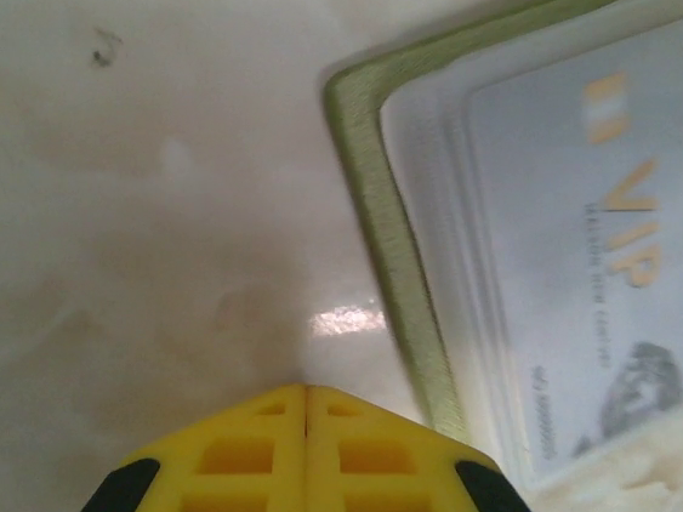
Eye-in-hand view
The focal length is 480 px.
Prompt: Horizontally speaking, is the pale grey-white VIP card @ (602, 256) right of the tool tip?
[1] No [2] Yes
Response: [2] Yes

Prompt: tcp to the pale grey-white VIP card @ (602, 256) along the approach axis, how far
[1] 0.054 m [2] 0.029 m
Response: [2] 0.029 m

